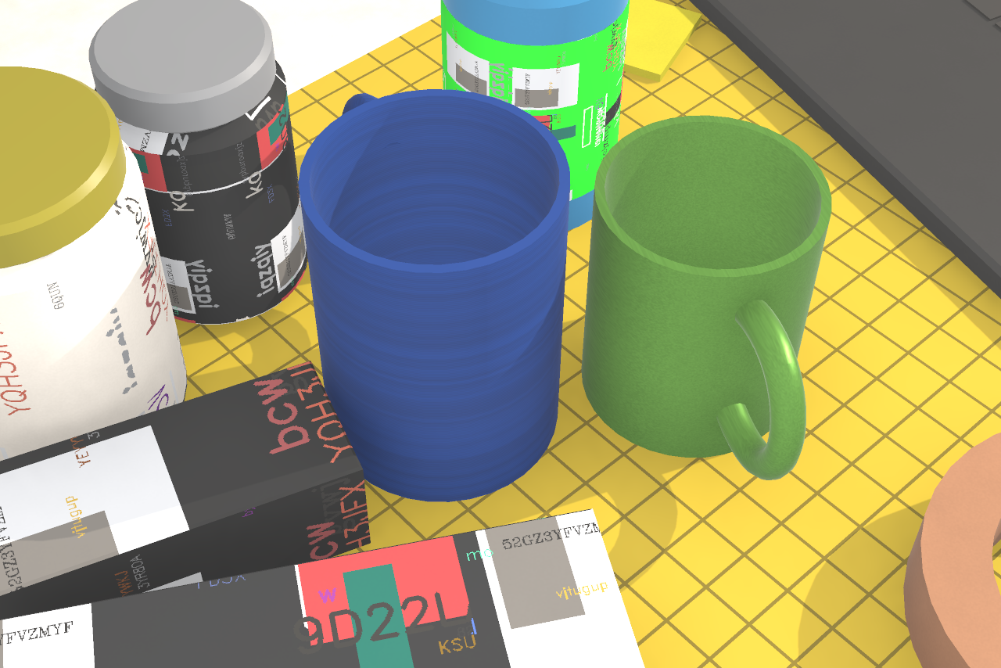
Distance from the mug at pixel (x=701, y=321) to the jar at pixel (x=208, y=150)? 156 millimetres
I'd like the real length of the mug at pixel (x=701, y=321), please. 107 millimetres
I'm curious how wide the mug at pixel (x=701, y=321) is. 66 millimetres
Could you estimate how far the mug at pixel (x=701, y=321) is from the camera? 431 millimetres
